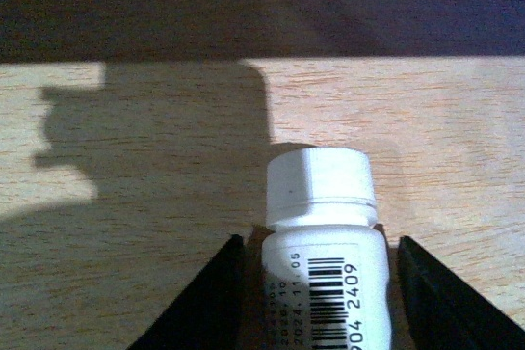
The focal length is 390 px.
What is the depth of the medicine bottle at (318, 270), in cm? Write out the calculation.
Actual size ≈ 2.9 cm
Edges: (263, 273), (389, 268)
Size in the image = √((389 - 263)² + (273 - 268)²) = 126 px
Depth = focal length · actual size / size in the image = 390 · 2.9 / 126 = 9.0 cm
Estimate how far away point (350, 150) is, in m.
0.09
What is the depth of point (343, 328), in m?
0.08
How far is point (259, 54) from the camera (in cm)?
12.5
